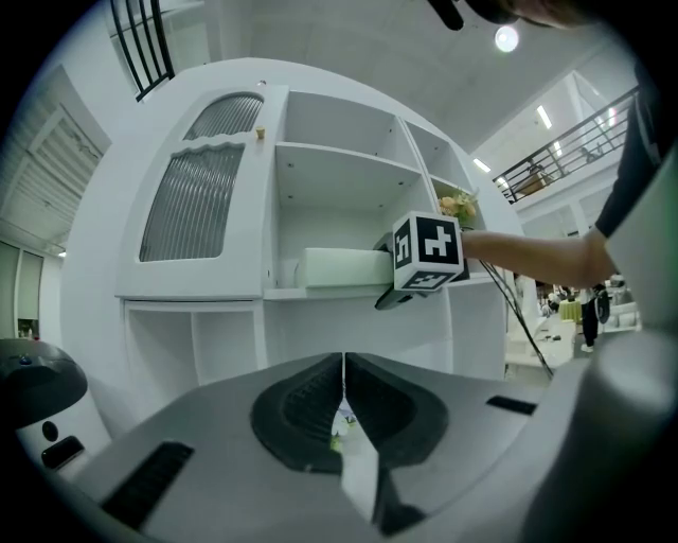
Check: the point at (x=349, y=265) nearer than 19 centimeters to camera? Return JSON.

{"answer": false}

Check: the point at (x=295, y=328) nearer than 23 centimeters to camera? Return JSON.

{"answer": false}

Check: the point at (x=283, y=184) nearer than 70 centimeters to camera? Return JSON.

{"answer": true}

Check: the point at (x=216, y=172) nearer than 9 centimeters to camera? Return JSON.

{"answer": false}

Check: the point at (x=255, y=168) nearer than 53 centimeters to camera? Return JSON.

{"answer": true}

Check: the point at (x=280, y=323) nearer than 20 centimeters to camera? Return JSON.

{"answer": false}

